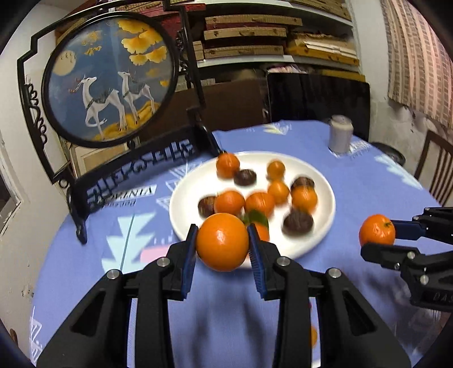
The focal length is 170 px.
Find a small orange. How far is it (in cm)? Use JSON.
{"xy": [227, 165], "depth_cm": 32.2}
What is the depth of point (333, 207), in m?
0.203
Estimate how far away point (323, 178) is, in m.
0.260
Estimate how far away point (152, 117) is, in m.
0.334
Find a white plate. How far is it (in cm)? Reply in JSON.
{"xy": [202, 182], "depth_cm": 32.7}
